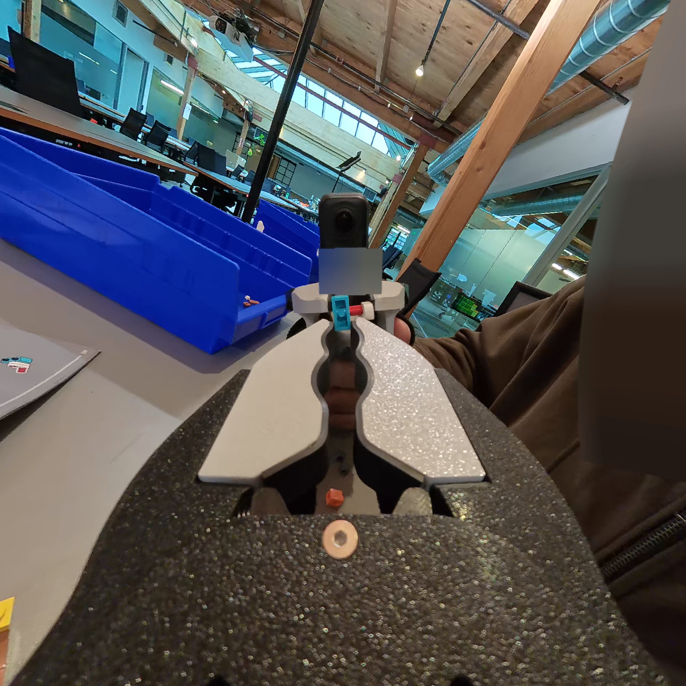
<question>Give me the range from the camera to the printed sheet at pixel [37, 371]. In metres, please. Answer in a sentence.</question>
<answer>The printed sheet at pixel [37, 371] appears at a camera distance of 0.188 metres.</answer>
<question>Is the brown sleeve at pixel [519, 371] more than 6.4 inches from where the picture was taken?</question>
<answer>yep</answer>
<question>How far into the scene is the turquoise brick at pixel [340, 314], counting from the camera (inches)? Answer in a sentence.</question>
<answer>Along the camera's viewing axis, the turquoise brick at pixel [340, 314] is 5.3 inches out.</answer>
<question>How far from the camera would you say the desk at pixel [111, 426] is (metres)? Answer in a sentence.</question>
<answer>The desk at pixel [111, 426] has a depth from the camera of 0.185 metres.</answer>
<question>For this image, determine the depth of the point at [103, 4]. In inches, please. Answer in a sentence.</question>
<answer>The point at [103, 4] appears at a camera distance of 187.2 inches.</answer>
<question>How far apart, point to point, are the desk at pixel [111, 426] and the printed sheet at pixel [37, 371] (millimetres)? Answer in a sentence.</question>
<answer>The distance separating the desk at pixel [111, 426] and the printed sheet at pixel [37, 371] is roughly 61 millimetres.</answer>
